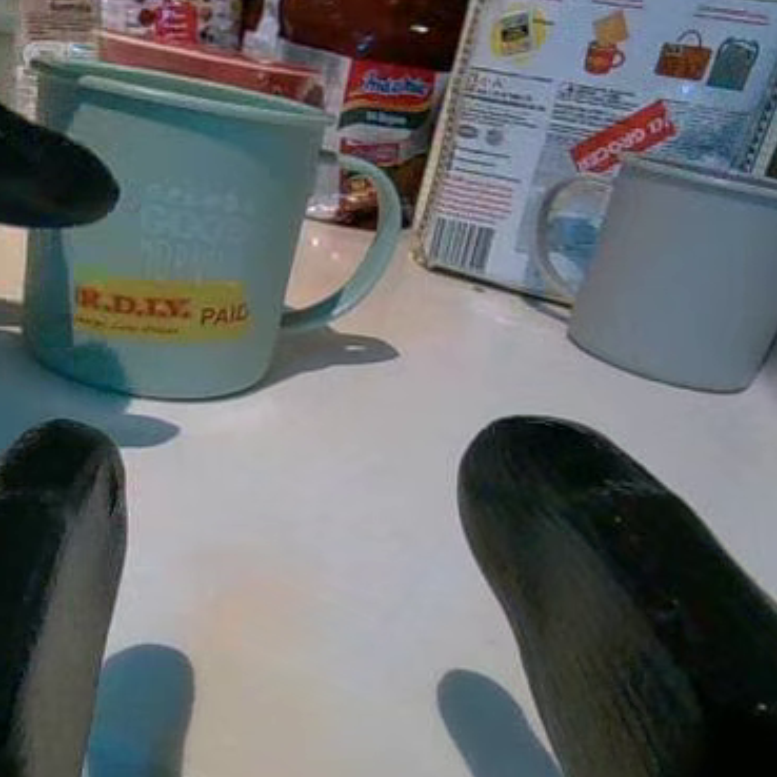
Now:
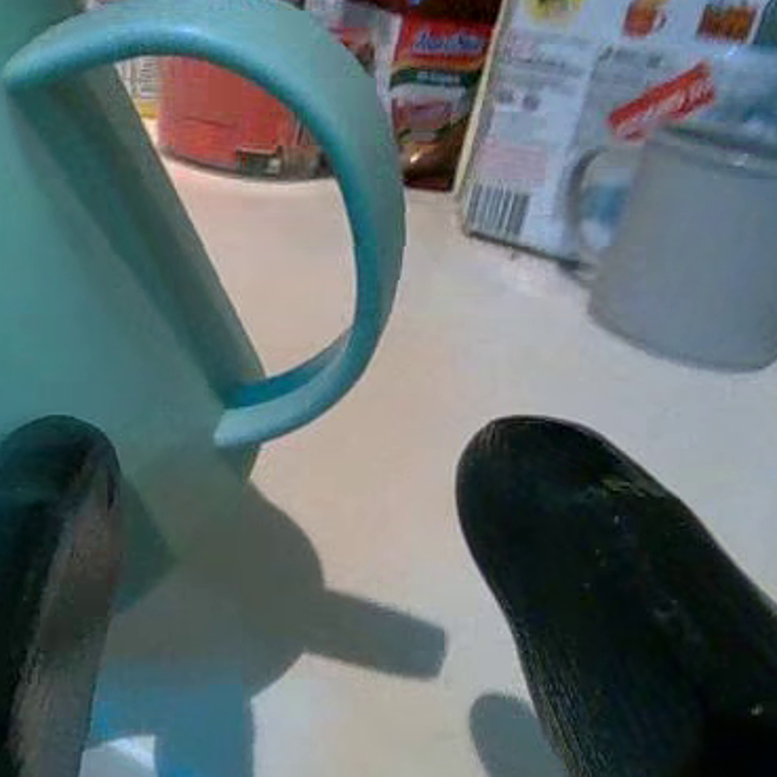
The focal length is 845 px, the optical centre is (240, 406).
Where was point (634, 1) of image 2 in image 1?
[595, 40]
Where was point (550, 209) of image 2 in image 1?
[515, 243]
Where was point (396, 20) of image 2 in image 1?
[346, 61]
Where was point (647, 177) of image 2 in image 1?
[624, 204]
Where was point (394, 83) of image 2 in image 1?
[343, 123]
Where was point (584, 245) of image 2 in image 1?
[552, 277]
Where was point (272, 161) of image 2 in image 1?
hidden
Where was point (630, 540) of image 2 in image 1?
on the gripper
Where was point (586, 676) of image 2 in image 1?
on the gripper
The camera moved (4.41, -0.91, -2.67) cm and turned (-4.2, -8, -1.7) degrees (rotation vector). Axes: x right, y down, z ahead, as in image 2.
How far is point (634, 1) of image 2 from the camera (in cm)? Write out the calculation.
Same point in image 1: (595, 40)
Lens distortion: small
Without the rotation = (595, 40) rotated by (4.2, 8, 1.7) degrees = (774, -54)
Disparity in x = 774 − 634 = 140 px
Pixels from centre = 774 − 240 = 534 px
Depth = (focal length × move right − pixels from centre × move ahead) / disparity = (845 × 4.41 − 534 × (-2.67)) / 140 = (3726.45 − (-1425.78)) / 140 = 5152.23 / 140 = 36.8 cm
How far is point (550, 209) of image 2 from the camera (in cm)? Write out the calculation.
Same point in image 1: (515, 243)
Lens distortion: small
Without the rotation = (515, 243) rotated by (4.2, 8, 1.7) degrees = (665, 177)
Disparity in x = 665 − 550 = 115 px
Pixels from centre = 665 − 240 = 425 px
Depth = (focal length × move right − pixels from centre × move ahead) / disparity = (845 × 4.41 − 425 × (-2.67)) / 115 = (3726.45 − (-1134.75)) / 115 = 4861.2 / 115 = 42.3 cm
